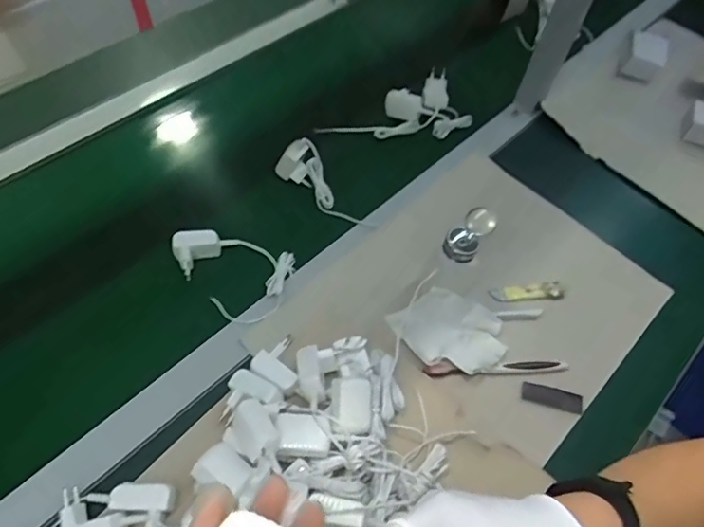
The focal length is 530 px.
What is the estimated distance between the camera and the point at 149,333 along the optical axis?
2.121 ft

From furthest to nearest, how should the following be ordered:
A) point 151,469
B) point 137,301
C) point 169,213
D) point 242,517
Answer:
1. point 169,213
2. point 137,301
3. point 151,469
4. point 242,517

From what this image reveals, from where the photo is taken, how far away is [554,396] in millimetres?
654

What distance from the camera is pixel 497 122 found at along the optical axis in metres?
0.93

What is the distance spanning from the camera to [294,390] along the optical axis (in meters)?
0.60

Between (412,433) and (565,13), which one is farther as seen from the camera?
(565,13)

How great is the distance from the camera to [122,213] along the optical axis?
882 millimetres

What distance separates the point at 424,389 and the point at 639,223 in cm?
46.6

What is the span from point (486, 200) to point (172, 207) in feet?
1.80

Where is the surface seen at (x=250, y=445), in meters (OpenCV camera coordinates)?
(-0.103, 0.185, 0.536)

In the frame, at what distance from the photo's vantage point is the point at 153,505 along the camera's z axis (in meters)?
0.52

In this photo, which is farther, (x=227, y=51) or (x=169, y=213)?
(x=227, y=51)

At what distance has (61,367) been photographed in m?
0.62

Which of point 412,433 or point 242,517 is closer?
point 242,517

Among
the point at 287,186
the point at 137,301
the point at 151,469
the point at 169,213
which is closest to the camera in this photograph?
the point at 151,469

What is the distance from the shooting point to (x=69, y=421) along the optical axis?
24.14 inches

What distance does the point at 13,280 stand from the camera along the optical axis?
77.1cm

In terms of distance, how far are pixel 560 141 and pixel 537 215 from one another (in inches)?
5.40

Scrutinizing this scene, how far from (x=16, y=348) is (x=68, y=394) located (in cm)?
8.1

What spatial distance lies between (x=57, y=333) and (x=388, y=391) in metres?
0.40

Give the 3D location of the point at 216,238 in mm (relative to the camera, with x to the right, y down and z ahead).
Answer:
(-181, -34, 709)

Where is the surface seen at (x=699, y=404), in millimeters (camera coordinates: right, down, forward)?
(687, 278, 1044)

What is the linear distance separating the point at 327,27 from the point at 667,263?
0.81m
